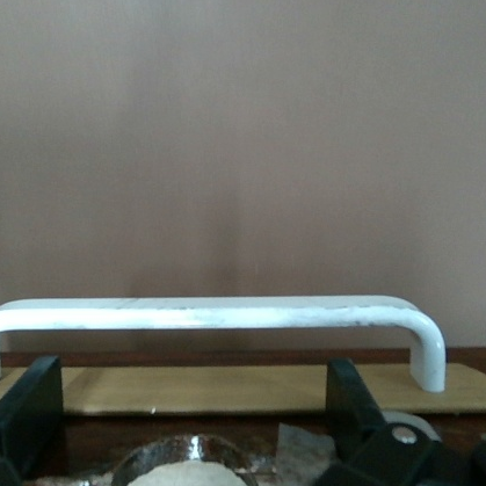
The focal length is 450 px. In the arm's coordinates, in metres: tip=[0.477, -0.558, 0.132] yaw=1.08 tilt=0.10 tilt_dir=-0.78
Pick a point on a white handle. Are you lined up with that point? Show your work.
White handle: at (196, 314)
Going straight down, the gripper lands at: (193, 383)
Offset right in the image ≈ 0.001 m
Offset up in the image ≈ 0.024 m
Image right, in the arm's axes = (cos(yaw), sin(yaw)) = (cos(1.08), sin(1.08)) = (0.471, 0.882)
Image up, in the arm's axes = (-sin(yaw), cos(yaw)) = (-0.882, 0.471)
Move = offset right × image right + offset up × image up = 0.001 × (0.471, 0.882) + 0.024 × (-0.882, 0.471) = (-0.021, 0.012) m
New position = tip + move = (0.477, -0.558) + (-0.021, 0.012) = (0.456, -0.546) m
Length of the move = √((-0.021)² + 0.012²) = 0.024 m
Lined up (within 0.02 m)? 0.024 ≥ 0.02, so no
